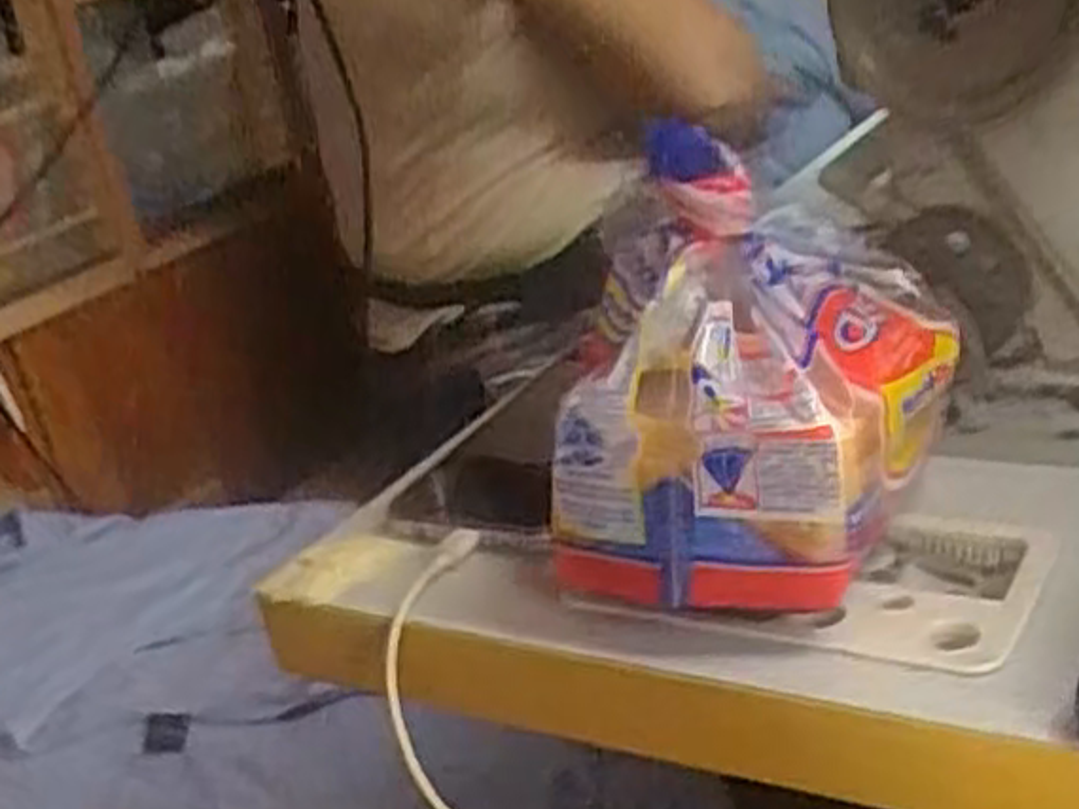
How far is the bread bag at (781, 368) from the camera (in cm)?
41.7
